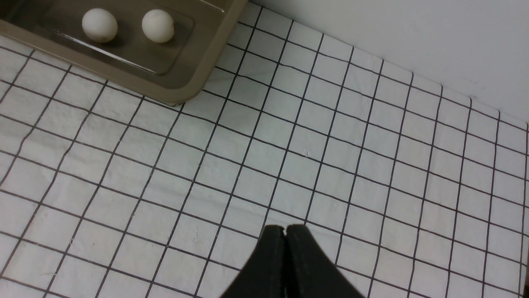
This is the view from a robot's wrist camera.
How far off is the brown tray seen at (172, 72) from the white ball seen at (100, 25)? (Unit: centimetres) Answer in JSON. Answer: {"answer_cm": 10.0}
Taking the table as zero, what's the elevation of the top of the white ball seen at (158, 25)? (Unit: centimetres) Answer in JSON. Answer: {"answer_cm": 3.8}
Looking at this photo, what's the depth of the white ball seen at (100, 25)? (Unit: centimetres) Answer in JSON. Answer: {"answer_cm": 46.3}
